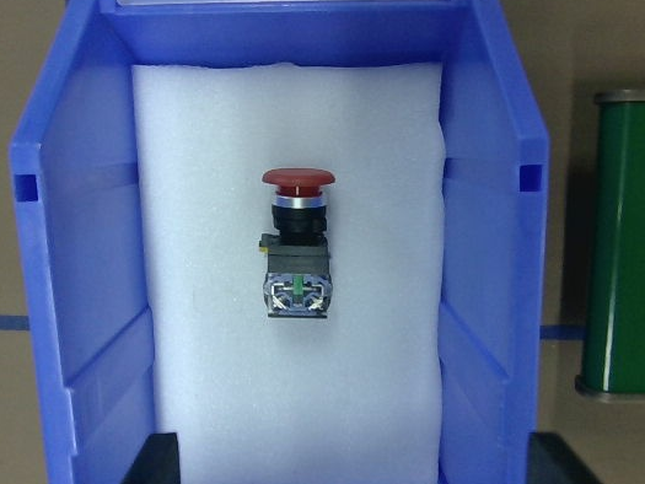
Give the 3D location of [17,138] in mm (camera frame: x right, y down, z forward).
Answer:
(-115, -39, 214)

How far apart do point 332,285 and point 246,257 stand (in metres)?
0.056

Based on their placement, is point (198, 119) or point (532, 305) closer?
point (532, 305)

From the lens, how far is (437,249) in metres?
0.327

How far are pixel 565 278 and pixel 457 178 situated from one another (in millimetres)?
123

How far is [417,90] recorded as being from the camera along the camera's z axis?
312 mm

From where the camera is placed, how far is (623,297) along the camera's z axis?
29.7cm

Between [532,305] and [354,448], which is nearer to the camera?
[532,305]

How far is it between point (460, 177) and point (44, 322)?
0.202 metres

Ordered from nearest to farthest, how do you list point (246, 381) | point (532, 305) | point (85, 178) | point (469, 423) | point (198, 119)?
point (532, 305) → point (85, 178) → point (469, 423) → point (198, 119) → point (246, 381)

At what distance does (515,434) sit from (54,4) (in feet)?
1.094

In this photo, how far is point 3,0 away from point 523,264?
0.322 m

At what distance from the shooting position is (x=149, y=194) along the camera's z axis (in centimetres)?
31.9

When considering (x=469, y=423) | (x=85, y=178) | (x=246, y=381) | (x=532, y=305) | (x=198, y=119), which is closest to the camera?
(x=532, y=305)

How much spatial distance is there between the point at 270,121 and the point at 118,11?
0.093m

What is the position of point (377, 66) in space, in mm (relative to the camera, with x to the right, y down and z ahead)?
(30, -96, 311)

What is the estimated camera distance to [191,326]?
1.092ft

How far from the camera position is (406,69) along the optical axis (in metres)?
0.311

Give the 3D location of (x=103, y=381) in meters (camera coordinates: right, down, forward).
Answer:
(-0.101, 0.065, 0.263)

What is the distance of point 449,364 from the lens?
12.31 inches

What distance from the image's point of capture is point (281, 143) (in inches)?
12.46

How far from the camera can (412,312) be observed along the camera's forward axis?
0.333 metres

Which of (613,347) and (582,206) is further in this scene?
(582,206)
